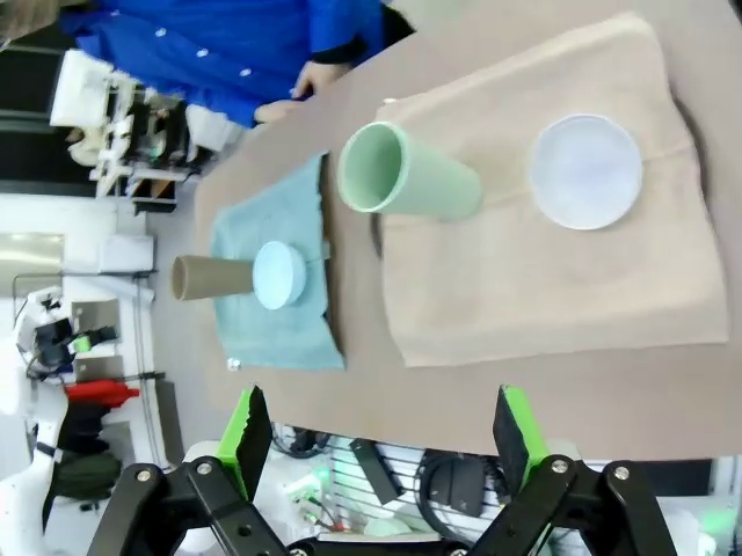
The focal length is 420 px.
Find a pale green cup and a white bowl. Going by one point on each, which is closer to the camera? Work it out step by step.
Pale green cup: at (423, 184), depth ~ 39.3 cm
White bowl: at (279, 266), depth ~ 67.8 cm
Comparison: 39.3 < 67.8
Answer: pale green cup
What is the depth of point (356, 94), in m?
0.632
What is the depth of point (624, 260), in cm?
36.7
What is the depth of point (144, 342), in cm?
366.1
